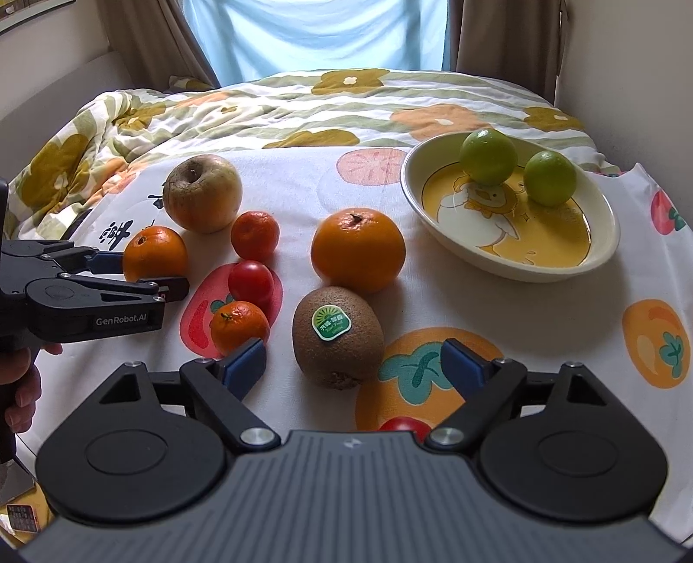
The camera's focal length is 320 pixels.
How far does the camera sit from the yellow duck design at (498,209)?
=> 26.0 centimetres.
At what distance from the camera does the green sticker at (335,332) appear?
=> 14.8 centimetres.
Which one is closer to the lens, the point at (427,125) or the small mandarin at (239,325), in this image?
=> The small mandarin at (239,325).
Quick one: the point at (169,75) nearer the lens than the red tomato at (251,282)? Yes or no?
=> No.
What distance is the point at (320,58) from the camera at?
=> 133.4 centimetres.
